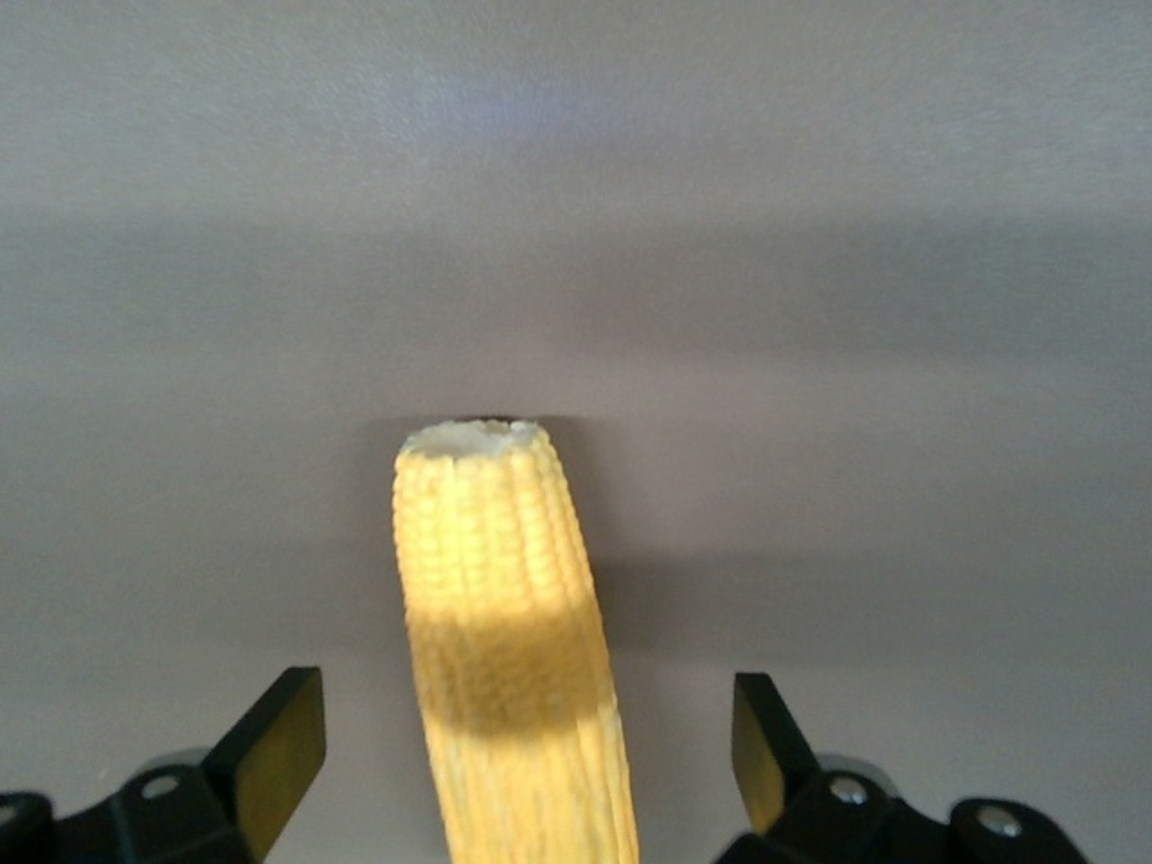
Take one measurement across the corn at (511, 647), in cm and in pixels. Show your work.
True size ≈ 4.4 cm
Edges: (413, 666), (602, 631)
Size in pixels = √((602 − 413)² + (666 − 631)²) = 192 px
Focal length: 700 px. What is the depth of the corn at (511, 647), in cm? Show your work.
Depth = focal length × true size / size in pixels = 700 × 4.4 / 192 = 16.0 cm
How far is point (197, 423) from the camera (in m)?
0.183
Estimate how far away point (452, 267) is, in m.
0.164
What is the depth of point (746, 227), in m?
0.157
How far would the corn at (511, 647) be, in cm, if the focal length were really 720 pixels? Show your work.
Depth = focal length × true size / size in pixels = 720 × 4.4 / 192 = 16.5 cm
